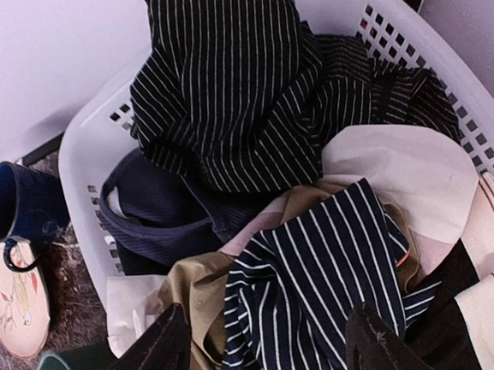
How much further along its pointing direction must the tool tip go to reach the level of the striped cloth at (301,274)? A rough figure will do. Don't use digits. Three centimetres.
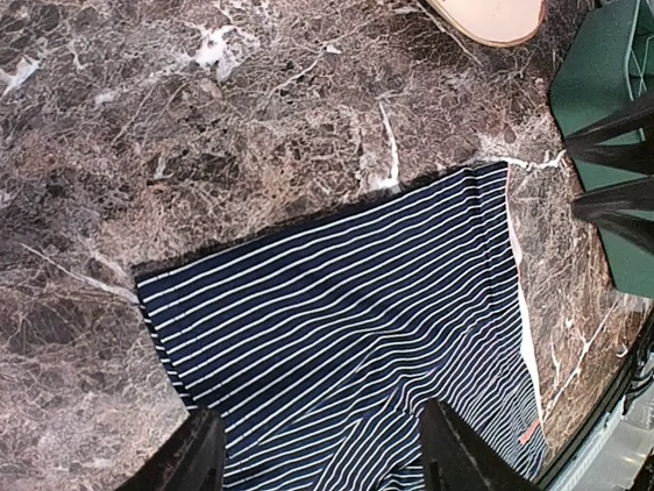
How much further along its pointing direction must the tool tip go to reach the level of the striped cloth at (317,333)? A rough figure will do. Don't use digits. Nine centimetres.
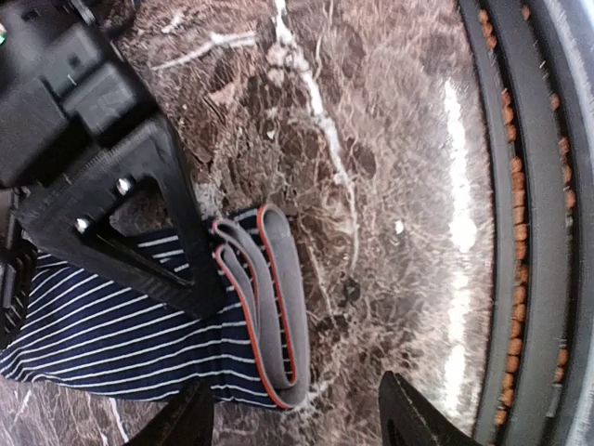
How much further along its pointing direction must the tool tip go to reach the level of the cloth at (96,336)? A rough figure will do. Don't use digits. Five centimetres.
